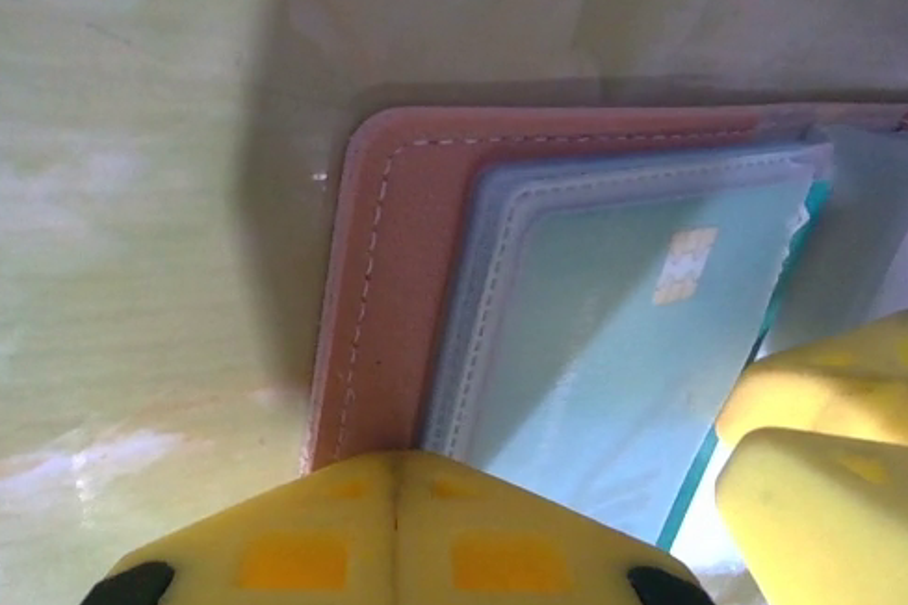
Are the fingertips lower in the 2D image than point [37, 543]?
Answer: no
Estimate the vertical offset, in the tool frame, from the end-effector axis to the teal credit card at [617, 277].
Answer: up by 1 inch
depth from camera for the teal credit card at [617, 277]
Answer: 4 inches
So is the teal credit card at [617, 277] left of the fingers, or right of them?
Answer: right
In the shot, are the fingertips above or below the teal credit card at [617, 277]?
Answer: below
